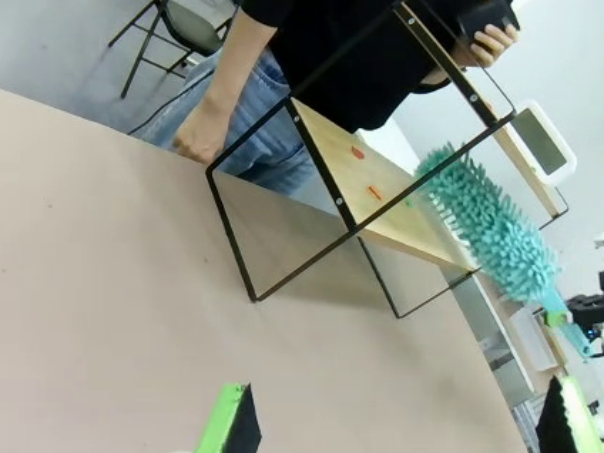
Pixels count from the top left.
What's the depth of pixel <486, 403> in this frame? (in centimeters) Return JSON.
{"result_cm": 103.4}

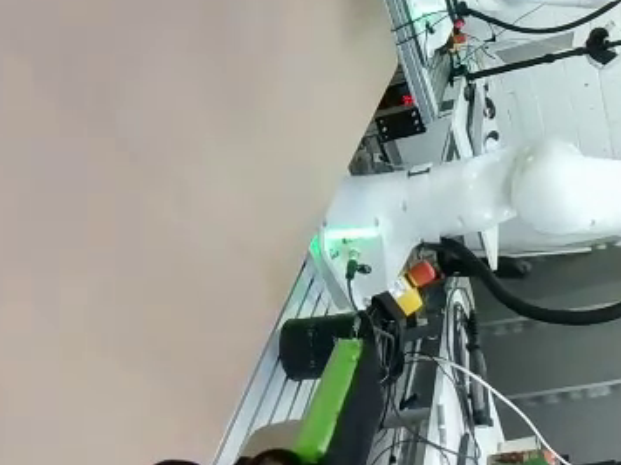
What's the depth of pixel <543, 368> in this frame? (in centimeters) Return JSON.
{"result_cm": 346.3}

